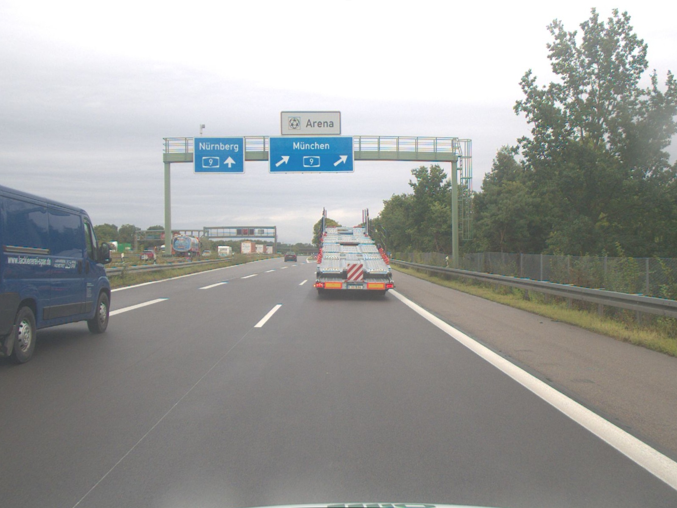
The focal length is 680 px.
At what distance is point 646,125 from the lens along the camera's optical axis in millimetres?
27444

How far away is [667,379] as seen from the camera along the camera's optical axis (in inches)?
329

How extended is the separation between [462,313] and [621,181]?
43.8 feet

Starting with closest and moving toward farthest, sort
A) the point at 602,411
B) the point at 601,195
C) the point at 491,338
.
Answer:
the point at 602,411
the point at 491,338
the point at 601,195

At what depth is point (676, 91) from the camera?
28.8 m

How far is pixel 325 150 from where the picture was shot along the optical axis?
4422 centimetres

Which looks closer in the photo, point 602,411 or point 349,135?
point 602,411

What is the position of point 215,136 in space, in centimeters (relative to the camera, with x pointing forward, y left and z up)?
(4386, 789, 714)

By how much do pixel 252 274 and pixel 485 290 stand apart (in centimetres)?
2033

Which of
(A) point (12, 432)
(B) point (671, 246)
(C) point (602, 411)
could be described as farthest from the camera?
(B) point (671, 246)

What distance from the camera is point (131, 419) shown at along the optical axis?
6156 millimetres

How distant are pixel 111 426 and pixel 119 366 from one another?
296 centimetres

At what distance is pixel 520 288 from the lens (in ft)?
73.9

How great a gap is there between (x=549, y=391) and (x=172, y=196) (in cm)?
3914

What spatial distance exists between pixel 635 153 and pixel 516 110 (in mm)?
5702

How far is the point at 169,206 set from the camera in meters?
44.0

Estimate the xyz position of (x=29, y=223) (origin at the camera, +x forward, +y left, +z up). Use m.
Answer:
(9.18, 4.13, 0.39)

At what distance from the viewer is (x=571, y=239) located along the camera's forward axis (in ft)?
108

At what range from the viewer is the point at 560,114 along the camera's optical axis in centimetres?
3357

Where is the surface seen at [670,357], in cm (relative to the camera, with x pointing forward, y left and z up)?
(1034, -504, -149)

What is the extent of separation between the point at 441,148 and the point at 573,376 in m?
38.0

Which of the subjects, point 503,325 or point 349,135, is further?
point 349,135

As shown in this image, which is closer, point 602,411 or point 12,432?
point 12,432
